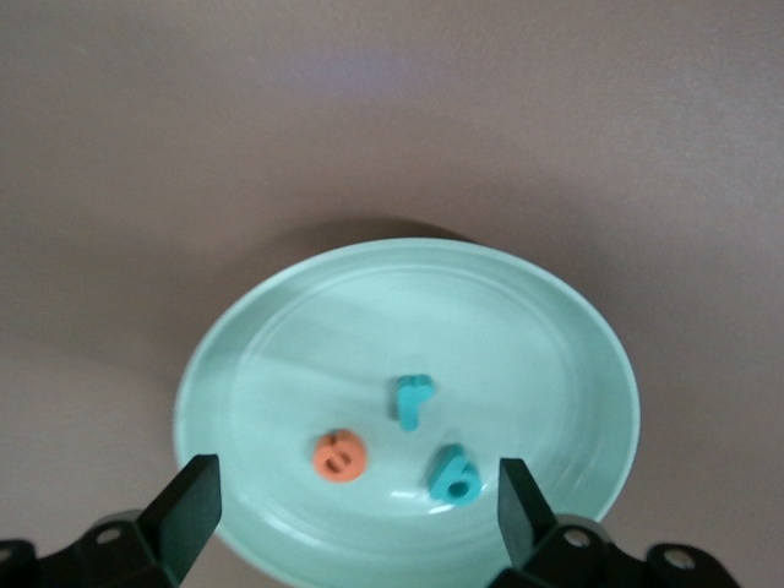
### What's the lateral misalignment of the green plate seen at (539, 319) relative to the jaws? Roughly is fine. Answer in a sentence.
The side offset from the fingertips to the green plate seen at (539, 319) works out to 0.07 metres to the right.

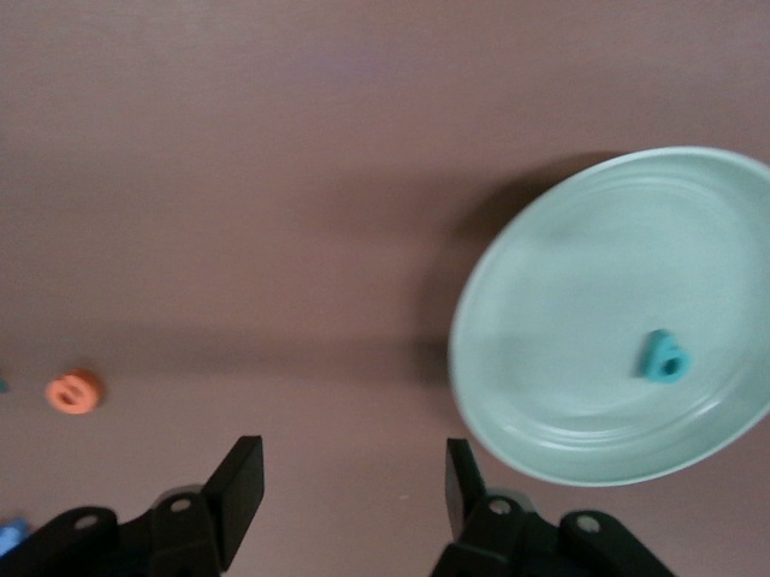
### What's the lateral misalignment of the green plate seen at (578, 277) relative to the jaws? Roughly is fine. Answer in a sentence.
The side offset from the fingertips to the green plate seen at (578, 277) works out to 0.12 metres to the right.

